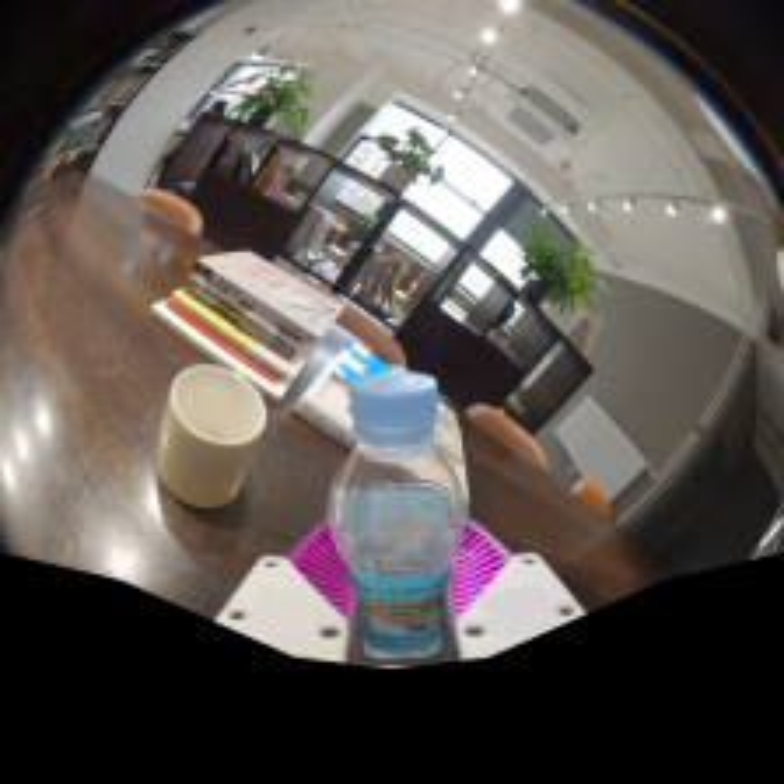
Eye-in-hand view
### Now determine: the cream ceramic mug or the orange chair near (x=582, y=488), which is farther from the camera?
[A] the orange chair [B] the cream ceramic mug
[A]

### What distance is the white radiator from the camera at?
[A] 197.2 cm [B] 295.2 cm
[B]

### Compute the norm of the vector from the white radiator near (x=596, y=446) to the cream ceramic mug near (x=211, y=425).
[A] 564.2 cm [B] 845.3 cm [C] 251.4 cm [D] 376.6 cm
[D]

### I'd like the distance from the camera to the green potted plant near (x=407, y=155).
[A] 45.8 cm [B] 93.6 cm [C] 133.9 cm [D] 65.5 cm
[C]

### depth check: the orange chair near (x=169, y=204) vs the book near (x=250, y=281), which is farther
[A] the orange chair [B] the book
[A]

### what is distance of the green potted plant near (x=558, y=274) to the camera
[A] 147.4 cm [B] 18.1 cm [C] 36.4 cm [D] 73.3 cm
[A]

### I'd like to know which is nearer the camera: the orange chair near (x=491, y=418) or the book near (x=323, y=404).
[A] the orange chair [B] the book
[B]

